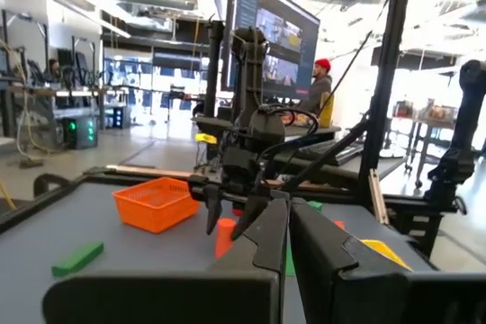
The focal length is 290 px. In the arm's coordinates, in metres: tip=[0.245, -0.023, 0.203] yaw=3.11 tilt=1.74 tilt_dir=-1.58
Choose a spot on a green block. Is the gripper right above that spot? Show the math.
Green block: at (90, 250)
Going straight down, the gripper lands: below the picture
Offset right in the picture ~ -0.237 m
Offset up in the picture ~ 0.286 m
Picture right, in the arm's axes = (cos(yaw), sin(yaw)) = (cos(3.11), sin(3.11)) = (-1.000, 0.032)
Picture up, in the arm's axes = (-sin(yaw), cos(yaw)) = (-0.032, -1.000)
Move = offset right * picture right + offset up * picture up = -0.237 * (-1.000, 0.032) + 0.286 * (-0.032, -1.000) = (0.228, -0.294) m
Goal = tip + move = (0.245, -0.023) + (0.228, -0.294) = (0.473, -0.317) m
Length of the move = sqrt(0.228**2 + (-0.294)**2) = 0.372 m
Lined up (within 0.02 m)? 0.372 >= 0.02, so no
